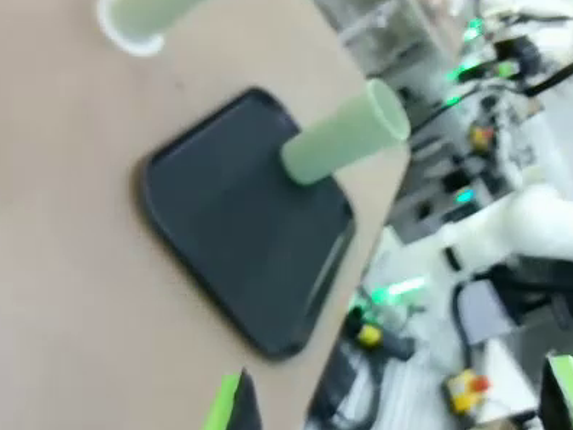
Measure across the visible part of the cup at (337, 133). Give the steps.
Physical size ≈ 17.8 cm
Opposite edges: (282, 158), (402, 104)
Apparent size = √((402 − 282)² + (158 − 104)²) = 132 px
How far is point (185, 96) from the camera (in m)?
0.60
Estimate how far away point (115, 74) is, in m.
0.51
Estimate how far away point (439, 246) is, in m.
1.05
